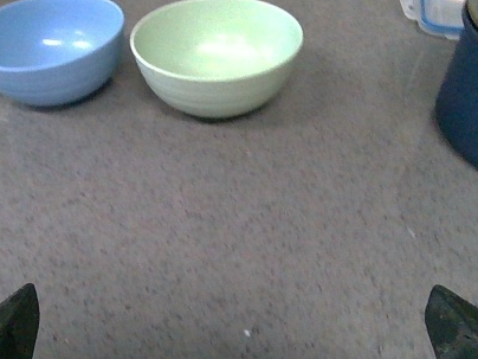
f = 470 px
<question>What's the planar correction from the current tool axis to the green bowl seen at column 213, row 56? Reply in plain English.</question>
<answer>The alignment correction needed for the green bowl seen at column 213, row 56 in the gripper frame is 1.8 centimetres right and 3.9 centimetres down.</answer>
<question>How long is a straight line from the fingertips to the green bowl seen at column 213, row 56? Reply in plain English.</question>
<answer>From the end effector fingertips to the green bowl seen at column 213, row 56 it is 36.0 centimetres.</answer>
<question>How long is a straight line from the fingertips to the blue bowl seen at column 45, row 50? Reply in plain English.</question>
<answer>From the end effector fingertips to the blue bowl seen at column 45, row 50 it is 40.4 centimetres.</answer>
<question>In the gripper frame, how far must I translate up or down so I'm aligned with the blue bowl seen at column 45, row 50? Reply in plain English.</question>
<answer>The up/down offset of the blue bowl seen at column 45, row 50 from the tool axis, in the end effector's frame, is 3.8 centimetres down.</answer>
